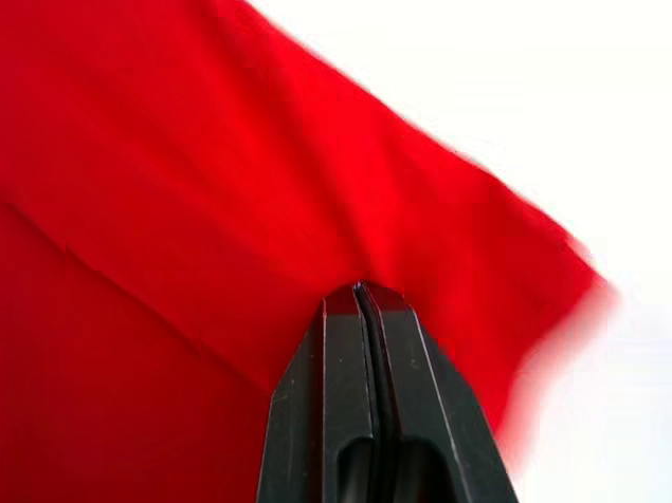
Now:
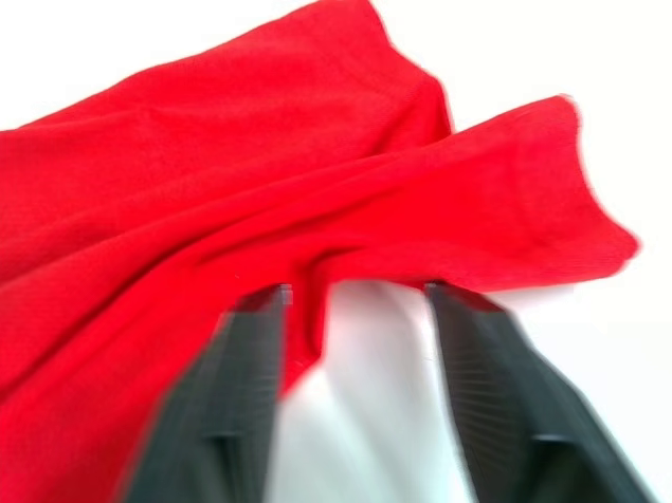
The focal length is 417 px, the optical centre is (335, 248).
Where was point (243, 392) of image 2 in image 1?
on the gripper
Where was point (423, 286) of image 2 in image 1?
on the gripper
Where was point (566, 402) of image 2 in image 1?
on the gripper
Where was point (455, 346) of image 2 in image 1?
on the gripper
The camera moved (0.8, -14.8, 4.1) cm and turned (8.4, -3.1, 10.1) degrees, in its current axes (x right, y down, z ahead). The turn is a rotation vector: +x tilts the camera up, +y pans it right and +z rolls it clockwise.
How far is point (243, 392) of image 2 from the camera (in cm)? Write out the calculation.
Match in image 1: it moves with the camera, so can't triangulate
Depth by eye ≈ 6.3 cm
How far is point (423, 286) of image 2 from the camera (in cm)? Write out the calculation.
Match in image 1: it moves with the camera, so can't triangulate
Depth by eye ≈ 10.6 cm
